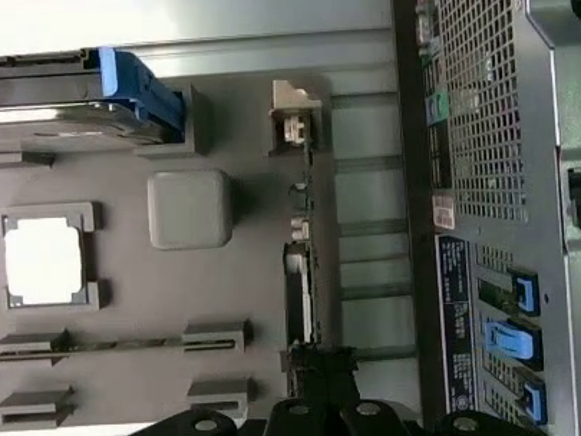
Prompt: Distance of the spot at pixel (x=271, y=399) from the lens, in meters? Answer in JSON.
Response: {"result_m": 0.351}

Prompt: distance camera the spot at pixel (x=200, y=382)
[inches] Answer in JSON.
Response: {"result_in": 13.6}

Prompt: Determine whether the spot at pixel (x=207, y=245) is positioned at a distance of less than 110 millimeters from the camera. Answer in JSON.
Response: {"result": false}

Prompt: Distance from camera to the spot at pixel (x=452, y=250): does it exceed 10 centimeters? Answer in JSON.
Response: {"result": true}

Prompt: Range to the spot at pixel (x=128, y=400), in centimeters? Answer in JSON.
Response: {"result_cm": 34.8}

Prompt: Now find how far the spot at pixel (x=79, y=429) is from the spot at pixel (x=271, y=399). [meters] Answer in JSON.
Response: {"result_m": 0.122}

